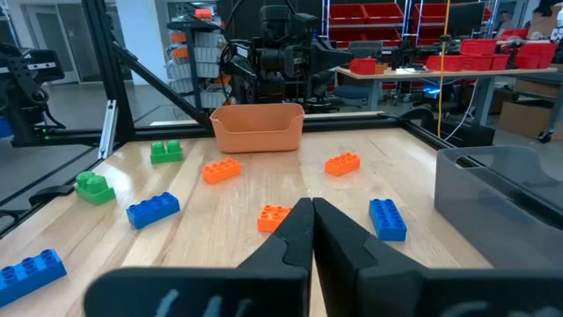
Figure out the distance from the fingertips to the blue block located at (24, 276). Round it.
Approx. 0.34m.

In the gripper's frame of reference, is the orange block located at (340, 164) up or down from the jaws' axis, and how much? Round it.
Down: 0.13m.

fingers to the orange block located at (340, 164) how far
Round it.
Approx. 0.41m.

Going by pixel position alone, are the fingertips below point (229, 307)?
No.

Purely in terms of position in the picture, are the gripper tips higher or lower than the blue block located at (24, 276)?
Higher.

